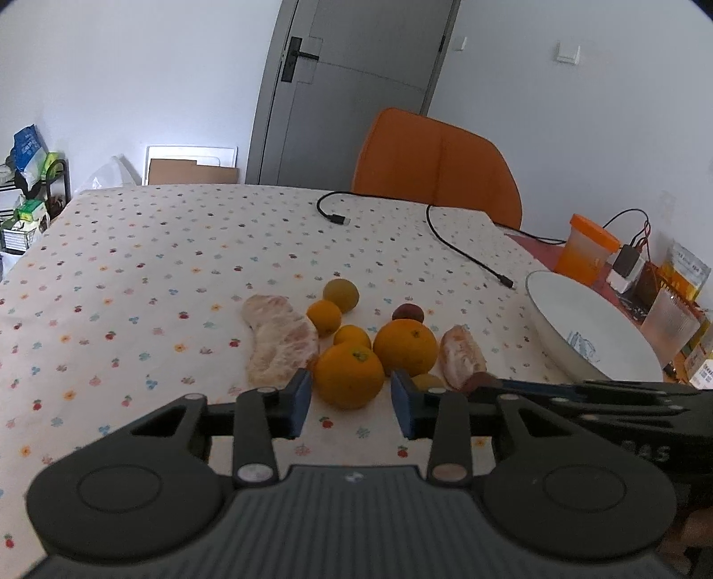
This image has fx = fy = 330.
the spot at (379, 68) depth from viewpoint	133 cm
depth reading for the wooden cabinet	Not in view
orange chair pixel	(437, 165)
